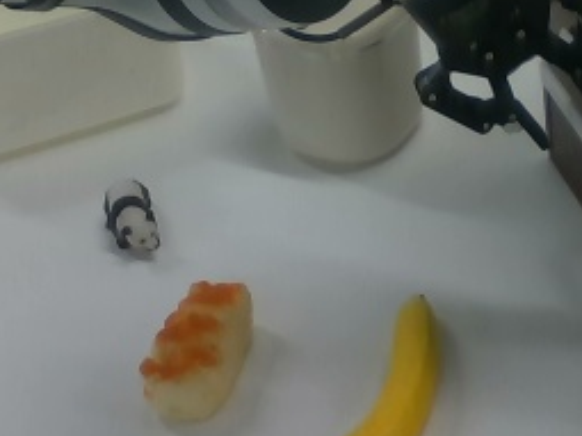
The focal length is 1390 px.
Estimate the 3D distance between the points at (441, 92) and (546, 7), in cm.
9.0
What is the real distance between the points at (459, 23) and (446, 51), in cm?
4.5
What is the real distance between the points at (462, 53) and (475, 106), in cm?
6.1
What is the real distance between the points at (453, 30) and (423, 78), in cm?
7.3
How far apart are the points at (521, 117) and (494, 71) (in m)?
0.053
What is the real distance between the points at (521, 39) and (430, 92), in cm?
7.1
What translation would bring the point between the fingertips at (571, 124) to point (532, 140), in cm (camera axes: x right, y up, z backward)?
-2.8, -1.1, 0.7
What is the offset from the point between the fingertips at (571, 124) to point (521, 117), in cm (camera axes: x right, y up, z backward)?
-3.8, 0.5, 2.1
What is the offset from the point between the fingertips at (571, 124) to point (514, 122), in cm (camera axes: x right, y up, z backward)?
-4.3, 0.2, 2.5
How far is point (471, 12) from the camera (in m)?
0.860
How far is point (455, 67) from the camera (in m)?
0.912
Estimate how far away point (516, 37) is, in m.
0.898
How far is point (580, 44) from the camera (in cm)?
93.4
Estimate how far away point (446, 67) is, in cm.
91.3
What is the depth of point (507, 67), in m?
0.920
